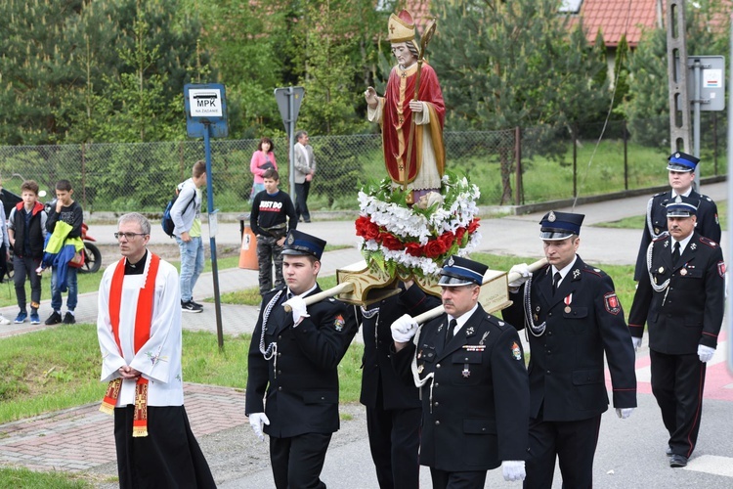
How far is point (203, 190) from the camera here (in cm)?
2616

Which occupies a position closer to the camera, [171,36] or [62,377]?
[62,377]

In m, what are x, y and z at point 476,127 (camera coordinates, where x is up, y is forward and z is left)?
(2.69, 25.39, -2.53)

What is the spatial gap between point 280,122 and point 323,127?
7.30 metres

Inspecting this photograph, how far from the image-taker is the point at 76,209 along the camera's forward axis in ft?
47.2

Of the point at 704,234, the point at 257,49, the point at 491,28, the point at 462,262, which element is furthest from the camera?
the point at 257,49

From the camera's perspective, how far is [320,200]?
26094 mm

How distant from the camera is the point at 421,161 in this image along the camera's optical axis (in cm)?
742

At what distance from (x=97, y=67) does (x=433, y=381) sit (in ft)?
82.3

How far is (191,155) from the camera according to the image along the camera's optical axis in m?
26.9

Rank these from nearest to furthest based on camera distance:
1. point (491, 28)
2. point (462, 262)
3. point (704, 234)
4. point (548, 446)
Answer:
point (462, 262) → point (548, 446) → point (704, 234) → point (491, 28)

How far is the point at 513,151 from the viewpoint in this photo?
24734mm

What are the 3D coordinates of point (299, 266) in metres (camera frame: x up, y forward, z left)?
(-0.13, 6.48, 0.39)

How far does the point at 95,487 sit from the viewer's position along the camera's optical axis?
25.6 ft

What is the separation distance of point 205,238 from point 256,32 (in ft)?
51.5

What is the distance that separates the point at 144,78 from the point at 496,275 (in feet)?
77.9

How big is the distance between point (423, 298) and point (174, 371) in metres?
1.68

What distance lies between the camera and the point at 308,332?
20.8 ft

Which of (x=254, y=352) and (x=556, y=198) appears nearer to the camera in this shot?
(x=254, y=352)

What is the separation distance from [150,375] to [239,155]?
20.0 m

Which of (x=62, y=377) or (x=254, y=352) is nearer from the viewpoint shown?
(x=254, y=352)

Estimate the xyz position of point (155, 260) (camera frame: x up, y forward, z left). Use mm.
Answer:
(-105, 7160, 1366)

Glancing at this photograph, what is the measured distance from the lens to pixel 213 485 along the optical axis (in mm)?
7371
